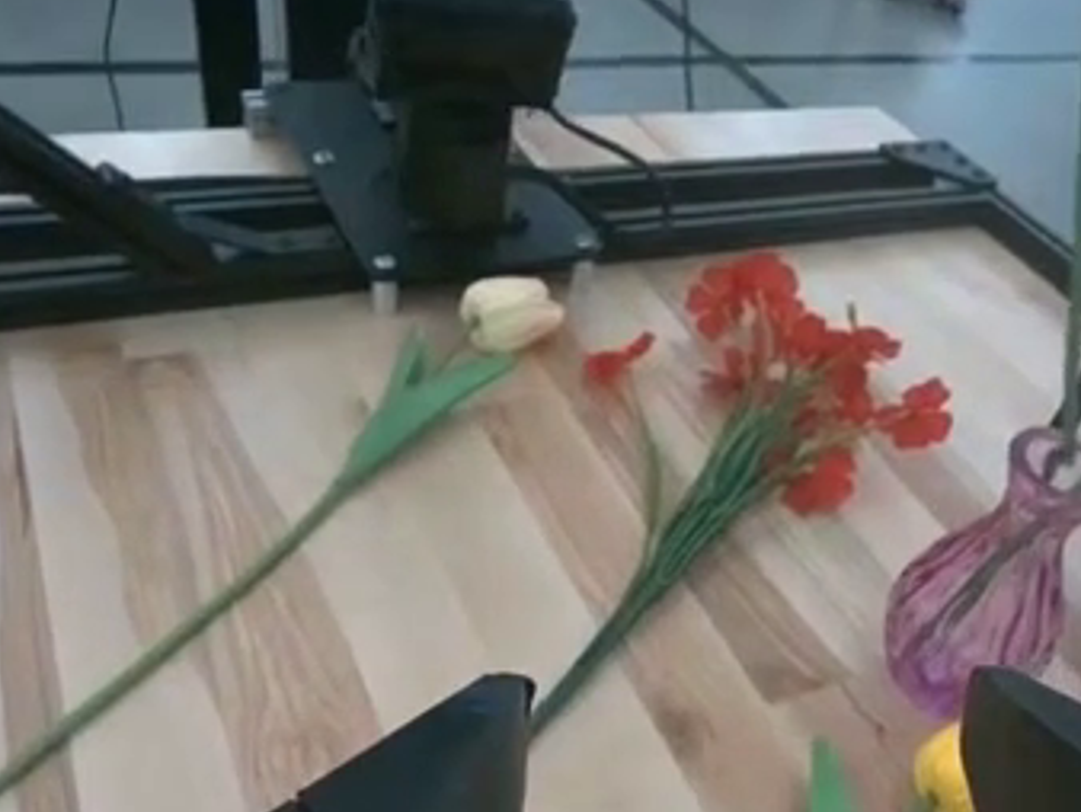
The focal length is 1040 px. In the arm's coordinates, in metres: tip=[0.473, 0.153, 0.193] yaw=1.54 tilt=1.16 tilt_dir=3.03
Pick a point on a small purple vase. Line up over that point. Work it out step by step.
Small purple vase: pixel (1005, 634)
Where the gripper would land: below the picture
Offset right in the picture: about 0.152 m
Offset up in the picture: about 0.174 m
Picture right, in the arm's axes = (cos(yaw), sin(yaw)) = (cos(1.54), sin(1.54)) = (0.031, 1.000)
Picture up, in the arm's axes = (-sin(yaw), cos(yaw)) = (-1.000, 0.031)
Move = offset right * picture right + offset up * picture up = 0.152 * (0.031, 1.000) + 0.174 * (-1.000, 0.031) = (-0.169, 0.157) m
New position = tip + move = (0.473, 0.153) + (-0.169, 0.157) = (0.304, 0.310) m
Distance to move = sqrt((-0.169)^2 + 0.157^2) = 0.231 m
Already lined up (within 0.02 m)? 0.231 >= 0.02, so no
